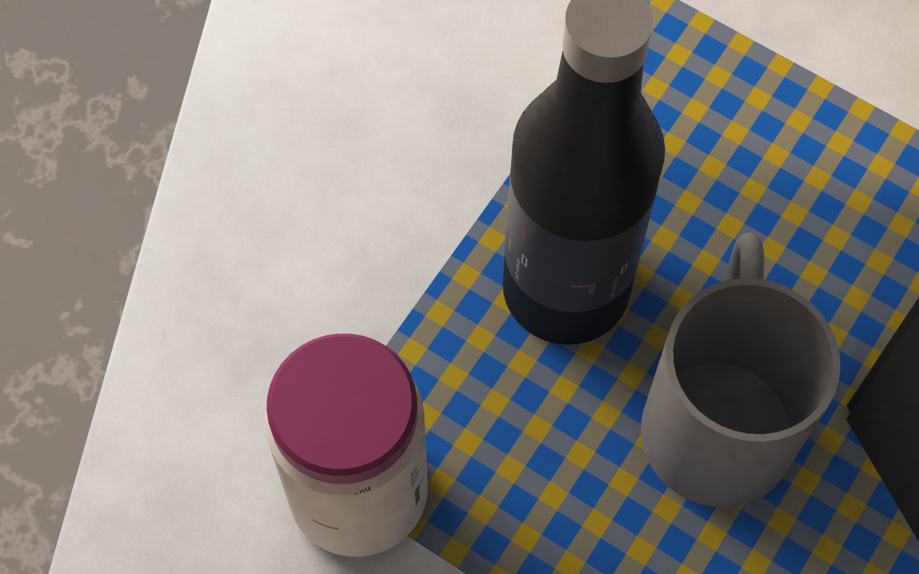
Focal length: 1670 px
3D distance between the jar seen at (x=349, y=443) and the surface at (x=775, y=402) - 22.6 cm
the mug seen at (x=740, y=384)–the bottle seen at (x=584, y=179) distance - 17.5 cm
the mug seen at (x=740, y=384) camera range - 76.0 cm
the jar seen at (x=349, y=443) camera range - 62.5 cm
